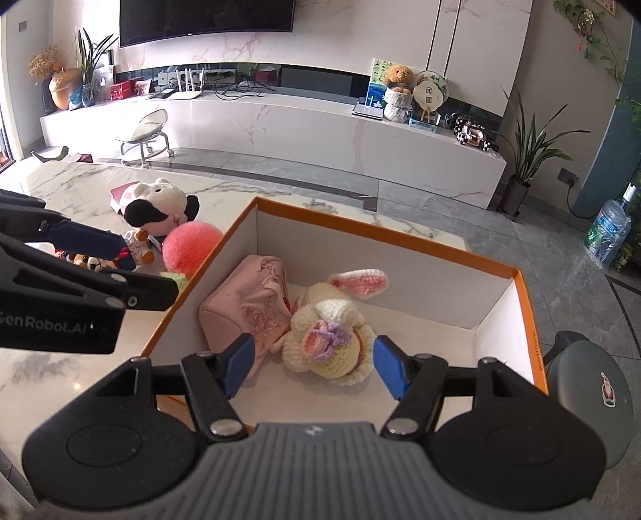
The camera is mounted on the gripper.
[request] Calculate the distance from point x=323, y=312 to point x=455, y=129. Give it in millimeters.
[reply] 1526 millimeters
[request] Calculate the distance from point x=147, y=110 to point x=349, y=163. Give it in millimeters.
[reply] 1228 millimeters
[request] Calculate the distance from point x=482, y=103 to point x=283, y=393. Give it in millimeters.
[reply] 1663 millimeters
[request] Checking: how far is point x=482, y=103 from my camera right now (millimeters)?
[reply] 1229 millimeters
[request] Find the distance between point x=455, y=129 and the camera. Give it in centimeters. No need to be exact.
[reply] 134 centimeters
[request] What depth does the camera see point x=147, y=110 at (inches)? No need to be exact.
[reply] 54 inches
